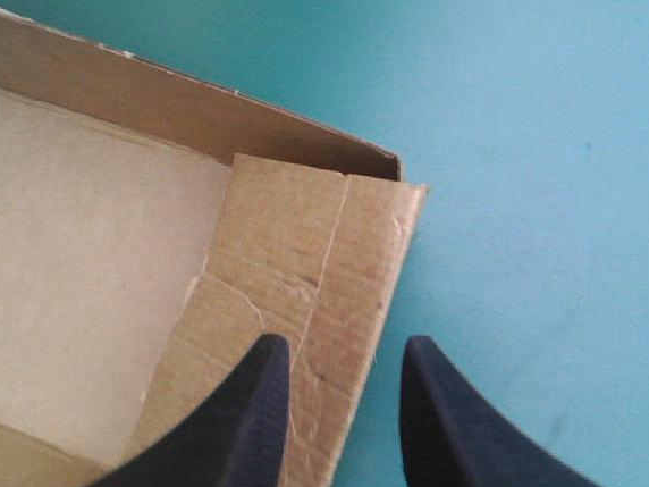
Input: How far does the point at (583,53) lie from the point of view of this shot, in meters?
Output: 0.298
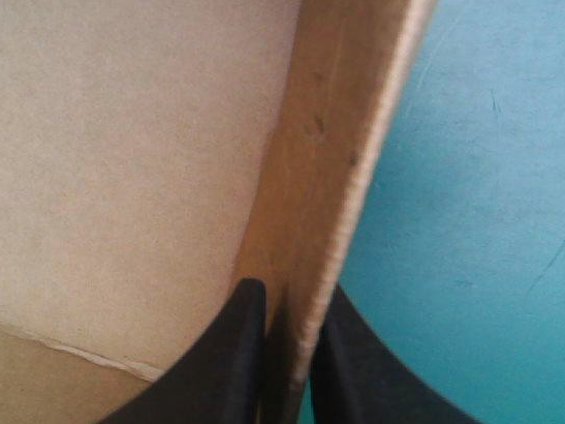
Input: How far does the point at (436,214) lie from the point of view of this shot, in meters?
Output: 0.181
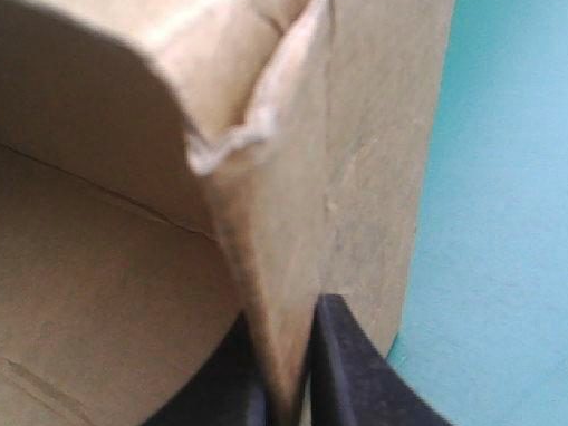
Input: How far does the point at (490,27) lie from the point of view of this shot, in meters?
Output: 0.354
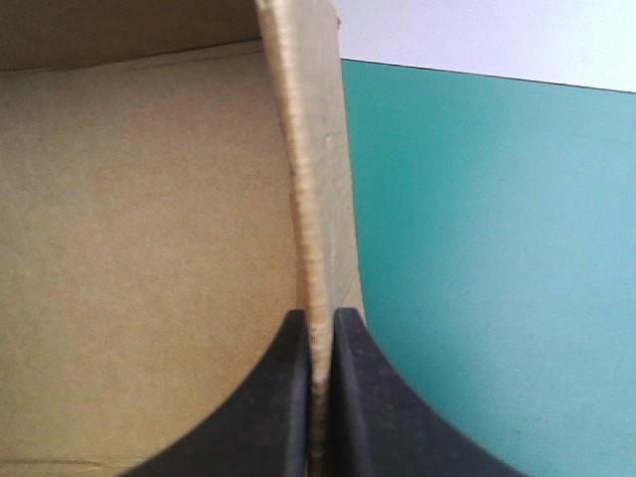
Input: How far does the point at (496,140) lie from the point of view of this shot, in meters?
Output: 0.463
